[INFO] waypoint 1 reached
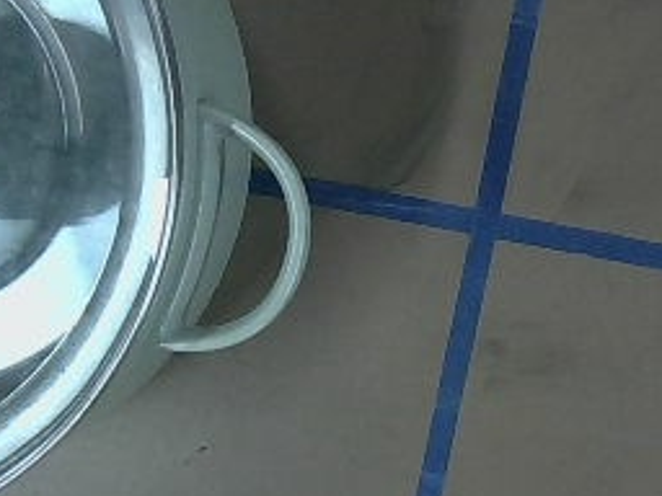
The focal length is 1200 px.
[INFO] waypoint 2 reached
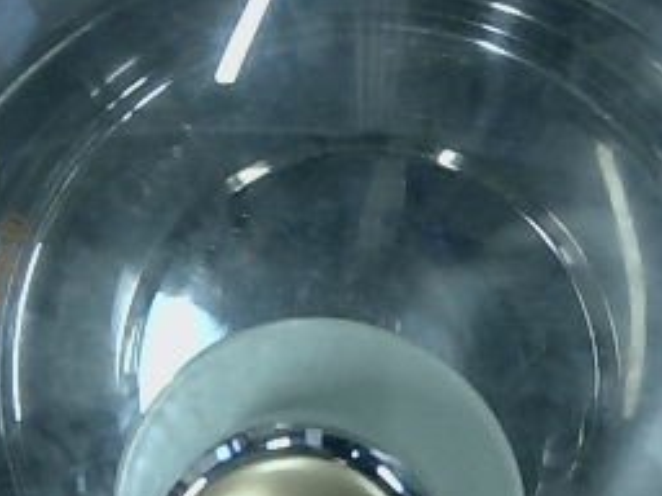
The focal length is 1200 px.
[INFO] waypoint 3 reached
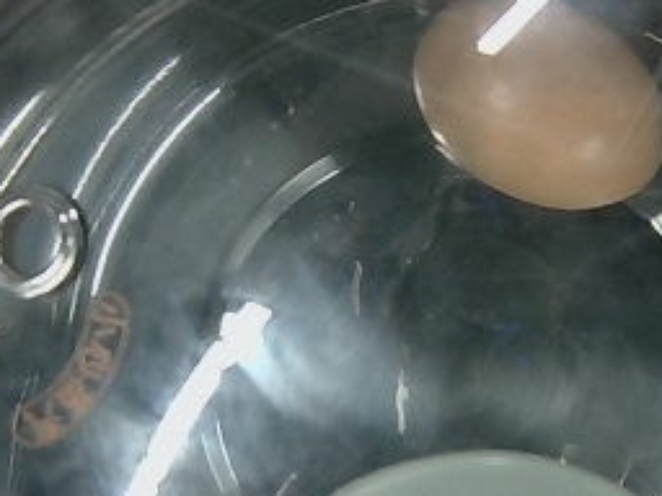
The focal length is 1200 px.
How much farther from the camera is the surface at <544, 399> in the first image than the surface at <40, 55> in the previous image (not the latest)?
8.7 in
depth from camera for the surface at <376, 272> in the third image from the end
Approximately 18.2 in
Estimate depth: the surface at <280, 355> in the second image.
Approximately 7.5 in
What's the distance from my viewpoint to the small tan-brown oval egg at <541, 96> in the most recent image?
Approximately 8.5 in
